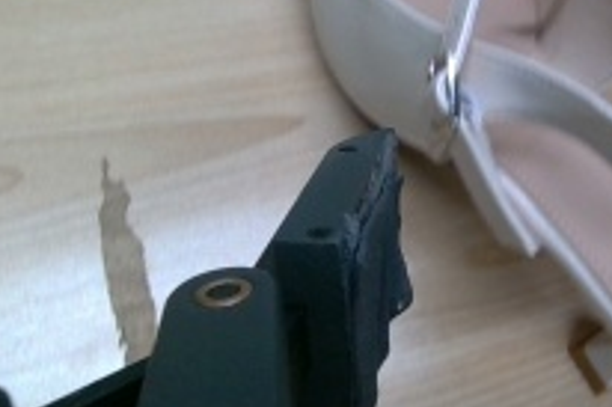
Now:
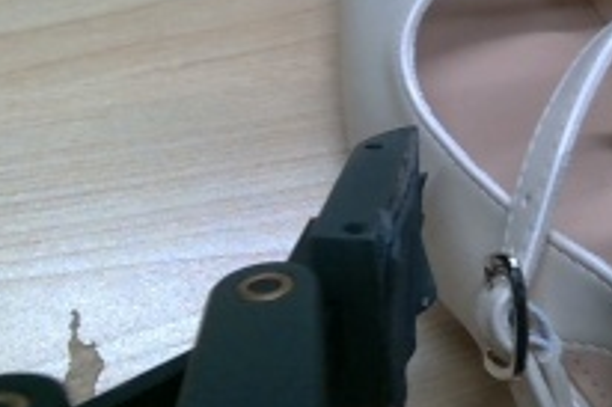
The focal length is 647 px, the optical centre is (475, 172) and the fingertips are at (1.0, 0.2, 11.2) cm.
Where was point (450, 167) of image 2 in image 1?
[398, 22]
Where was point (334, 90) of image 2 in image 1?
out of view
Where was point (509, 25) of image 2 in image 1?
out of view
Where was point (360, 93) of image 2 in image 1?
out of view
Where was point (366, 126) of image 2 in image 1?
[333, 17]
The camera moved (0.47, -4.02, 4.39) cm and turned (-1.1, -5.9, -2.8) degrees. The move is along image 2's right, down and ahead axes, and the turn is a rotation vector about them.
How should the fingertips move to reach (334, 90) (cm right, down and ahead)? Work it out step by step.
In image 1: out of view, so can't triangulate
Depth ≈ 16.4 cm
Right of the camera = (x − centre x) × depth ÷ focal length = (334 − 475) × 16.4 ÷ 647 = -3.6 cm
Down from the camera = (y − centre y) × depth ÷ focal length = (90 − 172) × 16.4 ÷ 647 = -2.1 cm
Offset = (right, down, depth) − fingertips = (-3.6, -2.1, 16.4) − (1.0, 0.2, 11.2) = (-4.6, -2.3, 5.2) cm
Is that point where the fingertips would close? no
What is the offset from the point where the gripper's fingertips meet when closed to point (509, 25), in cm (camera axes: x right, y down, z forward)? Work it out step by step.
In image 1: out of view, so can't triangulate
Depth ≈ 18.1 cm
Right of the camera = (x − centre x) × depth ÷ focal length = (509 − 475) × 18.1 ÷ 647 = 1.0 cm
Down from the camera = (y − centre y) × depth ÷ focal length = (25 − 172) × 18.1 ÷ 647 = -4.1 cm
Offset = (right, down, depth) − fingertips = (1.0, -4.1, 18.1) − (1.0, 0.2, 11.2) = (0.0, -4.3, 6.9) cm
Is that point where the fingertips would close? no
